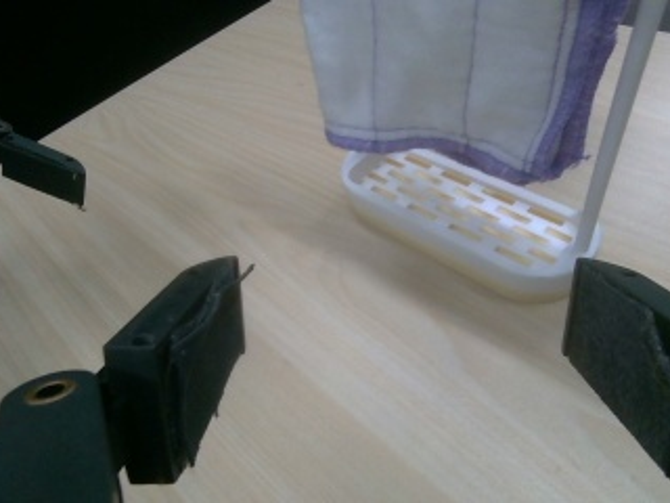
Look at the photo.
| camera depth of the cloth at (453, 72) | 18.0 centimetres |
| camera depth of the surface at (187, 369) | 7.1 centimetres |
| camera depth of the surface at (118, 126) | 45.5 centimetres |
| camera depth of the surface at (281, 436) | 22.5 centimetres |
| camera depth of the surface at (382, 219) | 28.4 centimetres |
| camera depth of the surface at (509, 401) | 21.0 centimetres |
